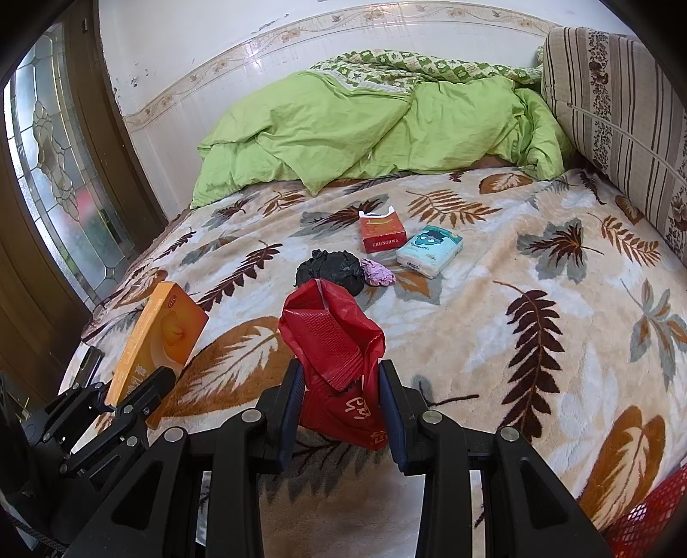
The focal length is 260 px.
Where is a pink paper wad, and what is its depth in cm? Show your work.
Location: (378, 272)
Opposite edges: (362, 268), (393, 283)
Span in pixels = √((393 - 362)² + (283 - 268)²) = 34 px
Physical span ≈ 3.8 cm
Depth = focal length × physical span / span in pixels = 260 × 3.8 / 34 = 29.1 cm
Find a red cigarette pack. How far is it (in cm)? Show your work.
Location: (382, 232)
Opposite edges: (359, 233), (403, 226)
Span in pixels = √((403 - 359)² + (233 - 226)²) = 45 px
Physical span ≈ 5.8 cm
Depth = focal length × physical span / span in pixels = 260 × 5.8 / 45 = 33.5 cm
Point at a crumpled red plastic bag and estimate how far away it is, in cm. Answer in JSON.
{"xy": [336, 356], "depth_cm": 11.4}
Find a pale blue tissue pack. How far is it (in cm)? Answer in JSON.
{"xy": [429, 251], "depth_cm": 27.8}
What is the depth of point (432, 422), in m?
0.072
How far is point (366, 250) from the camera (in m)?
0.336
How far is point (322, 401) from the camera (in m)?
0.112
